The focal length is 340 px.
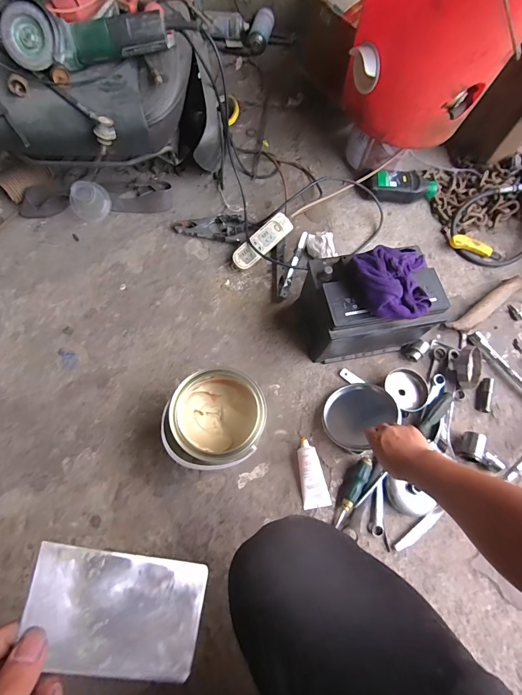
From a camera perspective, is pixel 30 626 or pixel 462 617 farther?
pixel 462 617

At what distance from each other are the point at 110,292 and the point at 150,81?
43.7cm

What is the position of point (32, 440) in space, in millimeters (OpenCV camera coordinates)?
(-461, 189, 692)

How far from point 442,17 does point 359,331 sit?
1.734 feet

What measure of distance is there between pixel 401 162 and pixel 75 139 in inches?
33.30

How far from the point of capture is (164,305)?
0.806m

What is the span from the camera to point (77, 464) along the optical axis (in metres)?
0.679

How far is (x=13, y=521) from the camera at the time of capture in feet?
2.102

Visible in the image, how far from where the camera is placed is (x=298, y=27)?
1.176m

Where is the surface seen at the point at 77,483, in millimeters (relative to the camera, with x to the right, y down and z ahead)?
(-355, 265, 666)

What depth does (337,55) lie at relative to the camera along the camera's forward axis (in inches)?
38.20

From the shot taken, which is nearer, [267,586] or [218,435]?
[267,586]

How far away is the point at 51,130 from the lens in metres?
0.657

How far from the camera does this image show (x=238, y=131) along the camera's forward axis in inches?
39.70

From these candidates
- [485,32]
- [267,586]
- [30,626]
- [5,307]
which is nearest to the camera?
[30,626]

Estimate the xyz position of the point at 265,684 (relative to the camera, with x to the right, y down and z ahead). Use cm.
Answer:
(0.5, 33.7, 34.3)

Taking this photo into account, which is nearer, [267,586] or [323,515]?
[267,586]

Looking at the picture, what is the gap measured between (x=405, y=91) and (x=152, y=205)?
626 millimetres

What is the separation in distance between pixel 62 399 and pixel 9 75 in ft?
2.065

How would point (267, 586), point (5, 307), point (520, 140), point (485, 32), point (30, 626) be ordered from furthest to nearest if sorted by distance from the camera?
point (520, 140) → point (5, 307) → point (485, 32) → point (267, 586) → point (30, 626)

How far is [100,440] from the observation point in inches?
27.36

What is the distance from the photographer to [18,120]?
0.644m

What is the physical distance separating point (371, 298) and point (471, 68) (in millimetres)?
479
